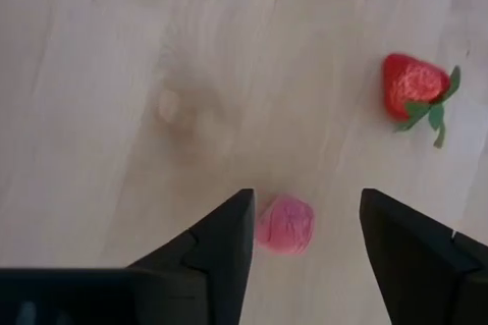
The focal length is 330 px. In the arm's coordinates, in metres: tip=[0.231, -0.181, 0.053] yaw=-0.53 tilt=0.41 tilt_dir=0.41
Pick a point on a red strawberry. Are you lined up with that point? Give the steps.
Red strawberry: pixel (419, 85)
Where the gripper would land: (260, 180)
Error right in the image ≈ 0.070 m
Error up in the image ≈ 0.045 m
Image right, in the arm's axes = (cos(yaw), sin(yaw)) = (cos(-0.53), sin(-0.53)) = (0.863, -0.506)
Image up, in the arm's axes = (-sin(yaw), cos(yaw)) = (0.506, 0.863)
Move = error right · image right + error up · image up = 0.070 · (0.863, -0.506) + 0.045 · (0.506, 0.863) = (0.083, 0.003) m
Goal = tip + move = (0.231, -0.181) + (0.083, 0.003) = (0.314, -0.178) m
Distance to move = √(0.083² + 0.003²) = 0.083 m
Lined up (within 0.02 m)? 0.083 ≥ 0.02, so no
